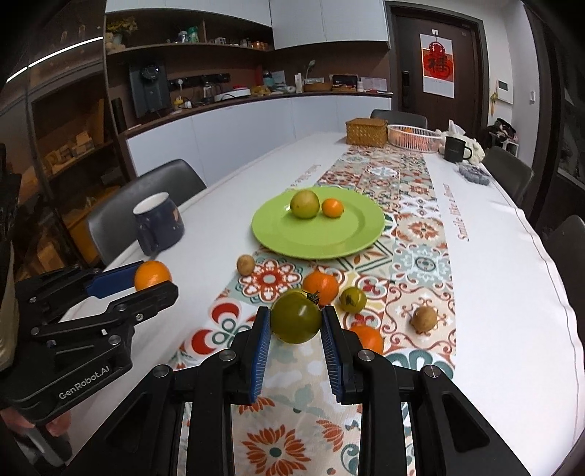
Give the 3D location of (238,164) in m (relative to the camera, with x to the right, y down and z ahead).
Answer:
(-0.378, -0.573, 1.367)

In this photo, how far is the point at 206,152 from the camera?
3.617 ft

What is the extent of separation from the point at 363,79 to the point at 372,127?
1403mm

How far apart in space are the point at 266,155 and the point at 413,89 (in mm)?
1922

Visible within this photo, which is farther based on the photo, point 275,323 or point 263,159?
point 263,159

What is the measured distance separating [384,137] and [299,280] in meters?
0.804

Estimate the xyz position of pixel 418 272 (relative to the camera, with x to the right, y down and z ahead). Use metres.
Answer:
(0.167, 0.027, 0.274)

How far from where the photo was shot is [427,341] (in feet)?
0.646

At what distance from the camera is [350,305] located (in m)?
0.226

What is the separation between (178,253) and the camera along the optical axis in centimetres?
36.0

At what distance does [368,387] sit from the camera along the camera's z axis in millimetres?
60

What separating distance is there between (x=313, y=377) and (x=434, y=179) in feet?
1.940

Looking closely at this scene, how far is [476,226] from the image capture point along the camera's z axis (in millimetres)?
342

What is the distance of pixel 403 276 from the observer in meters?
0.273

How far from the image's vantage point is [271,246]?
0.313 meters

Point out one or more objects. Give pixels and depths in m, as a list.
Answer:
- dark green fruit [295, 318]: 0.111 m

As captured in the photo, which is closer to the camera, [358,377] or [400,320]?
[358,377]

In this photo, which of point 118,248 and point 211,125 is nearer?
point 118,248
